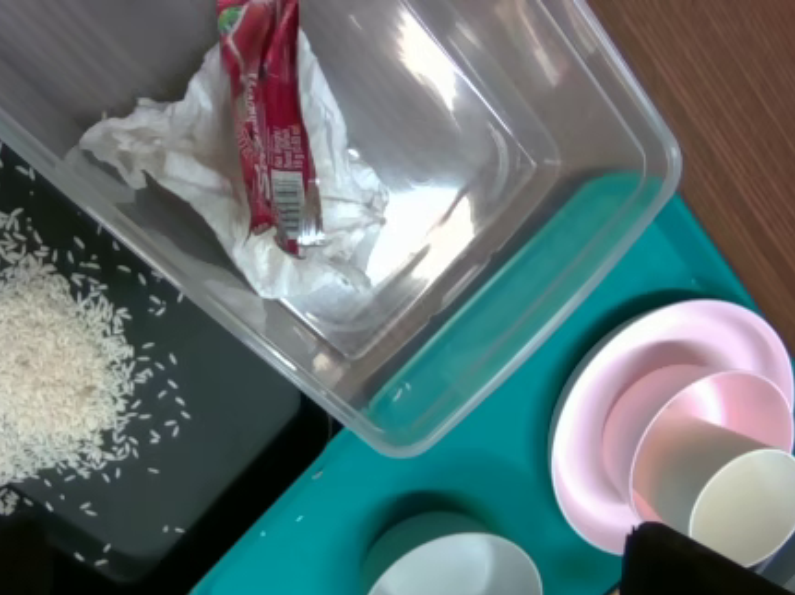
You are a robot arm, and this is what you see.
how to center the jaws on the red wrapper? left or right, up or down, how much
Give it in centimetres.
Left: 3.3 cm, up: 5.1 cm.
Is the black tray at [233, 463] rightward of where the gripper currently is? Return a boolean.
False
How far in front of the tool tip does the black tray sit along the approach axis, ignoring sideways offset, in centimetres?
21.7 cm.
